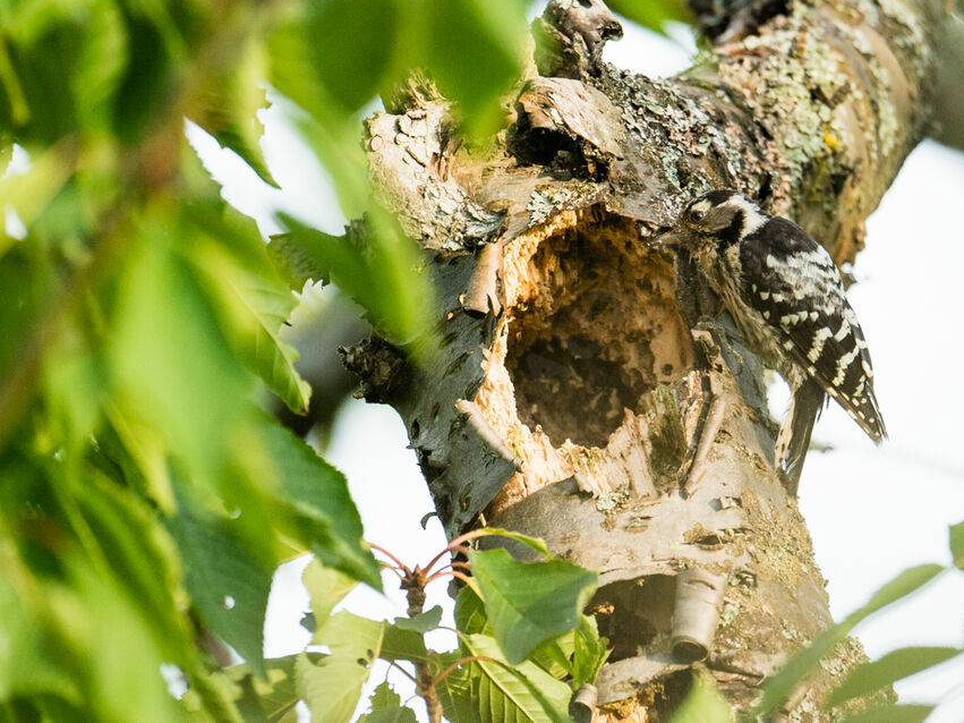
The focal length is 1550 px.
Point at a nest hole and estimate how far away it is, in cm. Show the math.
Position in the image: (593, 332)
Edge pixels: (561, 443), (621, 219)
Size in pixels = sqrt((621 - 561)**2 + (443 - 219)**2) = 232 px
True size ~ 8.1 cm
Distance = focal length * true size / size in pixels = 1550 * 8.1 / 232 = 54.1 cm
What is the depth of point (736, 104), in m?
0.587
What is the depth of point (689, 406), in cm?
48.9
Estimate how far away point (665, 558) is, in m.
0.446
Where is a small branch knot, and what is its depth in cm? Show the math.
Position in the image: (573, 37)
Edge pixels: (537, 68), (608, 8)
Size in pixels = sqrt((608 - 537)**2 + (68 - 8)**2) = 93 px
True size ~ 3.2 cm
Distance = focal length * true size / size in pixels = 1550 * 3.2 / 93 = 53.3 cm
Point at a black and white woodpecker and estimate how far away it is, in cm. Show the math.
Position in the image: (782, 311)
Edge pixels: (713, 193), (875, 441)
Size in pixels = sqrt((875 - 713)**2 + (441 - 193)**2) = 296 px
True size ~ 12.6 cm
Distance = focal length * true size / size in pixels = 1550 * 12.6 / 296 = 66.0 cm
